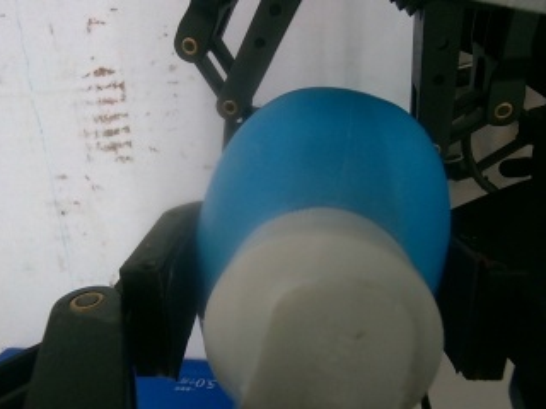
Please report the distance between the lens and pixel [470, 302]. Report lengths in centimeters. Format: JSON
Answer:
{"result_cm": 7.8}
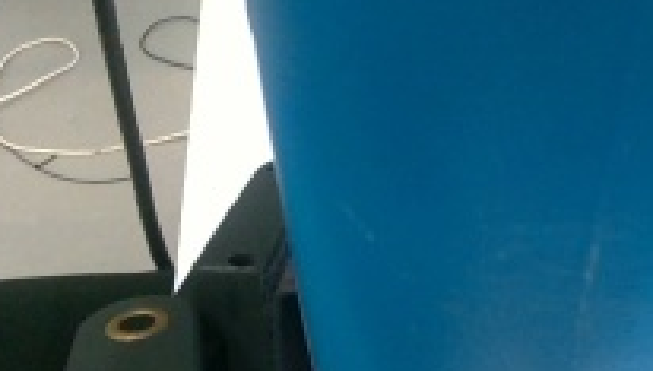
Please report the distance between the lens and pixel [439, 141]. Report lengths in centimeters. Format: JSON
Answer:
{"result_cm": 4.9}
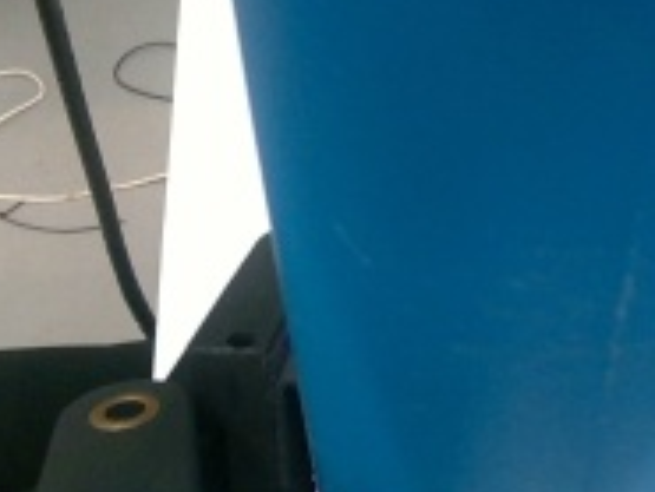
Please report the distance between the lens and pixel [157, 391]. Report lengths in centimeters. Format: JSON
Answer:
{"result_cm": 7.8}
